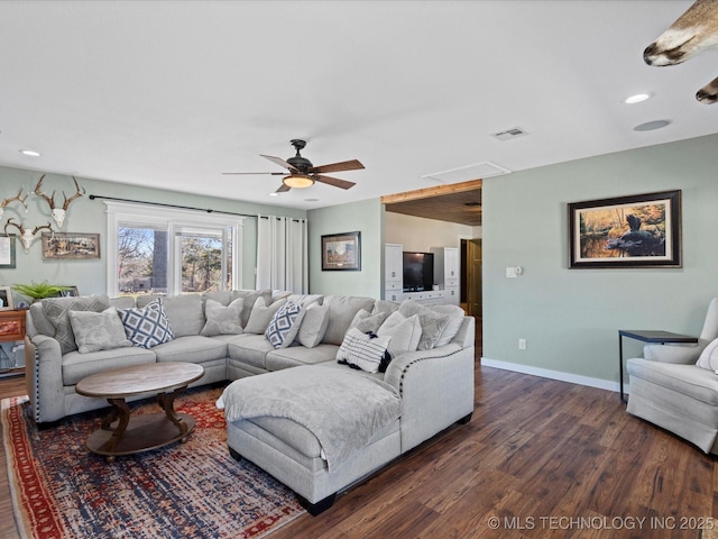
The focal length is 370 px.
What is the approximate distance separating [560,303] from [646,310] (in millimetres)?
780

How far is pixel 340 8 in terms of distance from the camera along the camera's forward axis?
1.70 meters

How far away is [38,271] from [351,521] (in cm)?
494

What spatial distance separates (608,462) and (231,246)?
586 centimetres

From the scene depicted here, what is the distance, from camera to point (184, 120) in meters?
3.00

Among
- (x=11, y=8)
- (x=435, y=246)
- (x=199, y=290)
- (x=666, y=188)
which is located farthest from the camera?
(x=435, y=246)

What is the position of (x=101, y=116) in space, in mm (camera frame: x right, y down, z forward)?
(-2002, -1191, 2898)

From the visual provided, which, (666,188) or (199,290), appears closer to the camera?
(666,188)

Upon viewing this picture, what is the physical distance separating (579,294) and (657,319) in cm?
71

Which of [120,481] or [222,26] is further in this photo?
[120,481]

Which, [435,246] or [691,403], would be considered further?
[435,246]

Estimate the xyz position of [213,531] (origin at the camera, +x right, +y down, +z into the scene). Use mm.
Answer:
(-695, 1252, 1782)

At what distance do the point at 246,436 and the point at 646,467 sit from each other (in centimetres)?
253

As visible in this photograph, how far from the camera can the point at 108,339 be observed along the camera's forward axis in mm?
3465

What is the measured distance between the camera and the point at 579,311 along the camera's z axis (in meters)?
4.09

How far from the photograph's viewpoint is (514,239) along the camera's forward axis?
4.60 m

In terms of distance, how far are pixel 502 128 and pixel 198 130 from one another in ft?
8.54

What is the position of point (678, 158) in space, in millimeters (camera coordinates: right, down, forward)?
(2983, -1033, 3484)

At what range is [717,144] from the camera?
330 cm

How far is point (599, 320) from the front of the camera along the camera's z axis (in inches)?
156

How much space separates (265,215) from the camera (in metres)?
6.81

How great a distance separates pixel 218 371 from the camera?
399 cm

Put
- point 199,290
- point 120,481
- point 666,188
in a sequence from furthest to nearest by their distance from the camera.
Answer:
point 199,290 > point 666,188 > point 120,481
